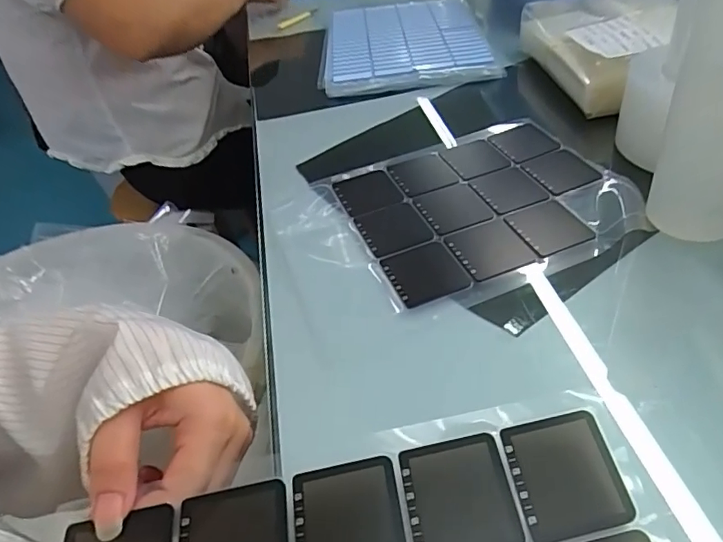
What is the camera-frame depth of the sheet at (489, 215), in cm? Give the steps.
Edges: (368, 253), (621, 175)
True span across the view ≈ 21.8 cm
Apparent span = √((621 - 368)² + (253 - 175)²) = 265 px
Focal length ≈ 520 px
Distance = focal length × true span / apparent span = 520 × 21.8 / 265 = 42.8 cm
